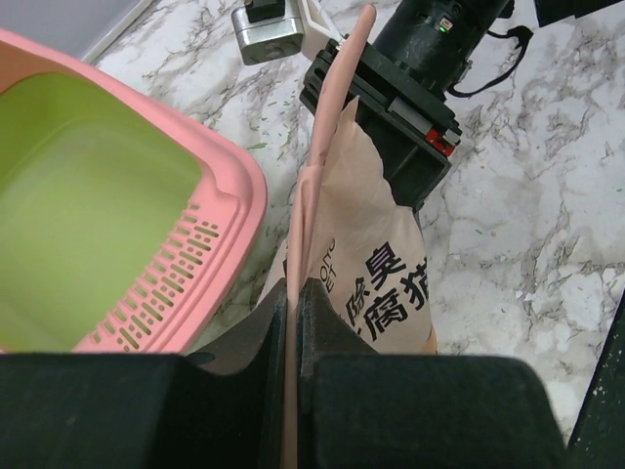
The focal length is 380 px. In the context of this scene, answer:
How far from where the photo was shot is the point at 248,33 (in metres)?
0.229

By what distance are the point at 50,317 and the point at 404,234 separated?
0.395 meters

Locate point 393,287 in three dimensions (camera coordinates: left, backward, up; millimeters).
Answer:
(-39, -197, -25)

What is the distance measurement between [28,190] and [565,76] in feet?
2.205

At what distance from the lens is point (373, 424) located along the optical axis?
3.0 centimetres

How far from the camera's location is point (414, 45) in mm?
225

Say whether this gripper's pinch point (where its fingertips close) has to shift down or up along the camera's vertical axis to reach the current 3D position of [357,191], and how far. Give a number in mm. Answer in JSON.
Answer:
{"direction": "up", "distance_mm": 39}

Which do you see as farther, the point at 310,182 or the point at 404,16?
the point at 404,16

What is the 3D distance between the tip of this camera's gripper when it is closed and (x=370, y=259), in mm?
49

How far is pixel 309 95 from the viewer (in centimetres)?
26.1

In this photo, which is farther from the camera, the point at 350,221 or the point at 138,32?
the point at 138,32

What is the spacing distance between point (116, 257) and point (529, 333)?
43.2 centimetres

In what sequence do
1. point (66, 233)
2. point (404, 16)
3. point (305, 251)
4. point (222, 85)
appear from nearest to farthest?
point (305, 251) → point (404, 16) → point (66, 233) → point (222, 85)

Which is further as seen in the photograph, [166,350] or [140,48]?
[140,48]

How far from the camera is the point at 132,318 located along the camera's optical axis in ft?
0.994

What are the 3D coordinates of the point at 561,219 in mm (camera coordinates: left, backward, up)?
(-257, -398, 21)

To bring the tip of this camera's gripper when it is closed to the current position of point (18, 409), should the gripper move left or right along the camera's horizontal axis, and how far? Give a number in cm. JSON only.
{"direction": "left", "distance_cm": 1.7}

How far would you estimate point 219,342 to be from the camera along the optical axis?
0.085 meters

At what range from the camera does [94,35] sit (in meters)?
0.562

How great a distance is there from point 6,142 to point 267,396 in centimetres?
54.0

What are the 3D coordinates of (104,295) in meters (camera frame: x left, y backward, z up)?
(0.224, -0.404, -0.059)

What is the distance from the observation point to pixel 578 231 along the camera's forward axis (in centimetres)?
39.2

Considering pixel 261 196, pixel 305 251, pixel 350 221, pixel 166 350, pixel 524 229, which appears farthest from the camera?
pixel 524 229

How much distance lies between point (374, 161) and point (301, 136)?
0.304 m

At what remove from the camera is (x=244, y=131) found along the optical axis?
47.4 cm

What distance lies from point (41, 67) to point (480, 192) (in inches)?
19.26

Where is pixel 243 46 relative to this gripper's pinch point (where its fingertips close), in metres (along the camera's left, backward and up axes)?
(0.037, -0.082, 0.136)
